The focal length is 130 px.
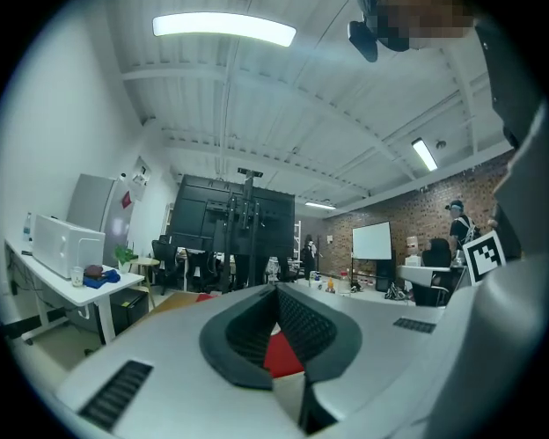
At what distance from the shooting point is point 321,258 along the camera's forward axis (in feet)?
18.857

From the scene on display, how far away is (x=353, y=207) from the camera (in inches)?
180.92

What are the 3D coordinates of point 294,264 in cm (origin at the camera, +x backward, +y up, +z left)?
(-398.2, -139.5, -61.2)

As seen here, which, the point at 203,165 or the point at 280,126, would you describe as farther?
the point at 203,165

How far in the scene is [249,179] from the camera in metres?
1.290

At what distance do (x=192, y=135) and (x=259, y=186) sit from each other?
2486 mm

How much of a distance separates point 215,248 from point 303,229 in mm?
4720

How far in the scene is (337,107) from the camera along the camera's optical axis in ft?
5.001

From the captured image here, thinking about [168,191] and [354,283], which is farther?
[354,283]

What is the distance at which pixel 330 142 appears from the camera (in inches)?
89.43

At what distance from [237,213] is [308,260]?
11.779 feet

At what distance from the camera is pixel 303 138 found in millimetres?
2247

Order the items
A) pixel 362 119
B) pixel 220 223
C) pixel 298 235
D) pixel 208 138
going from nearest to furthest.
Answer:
pixel 220 223 < pixel 362 119 < pixel 208 138 < pixel 298 235

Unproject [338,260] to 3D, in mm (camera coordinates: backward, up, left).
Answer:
(-4845, -1647, -2516)

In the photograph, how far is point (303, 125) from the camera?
195.1 cm

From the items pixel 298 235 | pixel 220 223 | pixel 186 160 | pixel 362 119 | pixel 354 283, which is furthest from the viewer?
pixel 298 235

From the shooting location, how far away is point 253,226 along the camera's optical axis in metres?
1.174

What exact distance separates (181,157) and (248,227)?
9.753ft

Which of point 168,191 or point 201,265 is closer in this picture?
point 201,265

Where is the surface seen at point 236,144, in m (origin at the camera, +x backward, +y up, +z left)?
(-2.470, 1.547, 0.793)

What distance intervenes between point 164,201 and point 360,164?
493.0 cm

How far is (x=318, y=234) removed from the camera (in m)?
5.720

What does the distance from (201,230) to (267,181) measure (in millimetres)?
3145
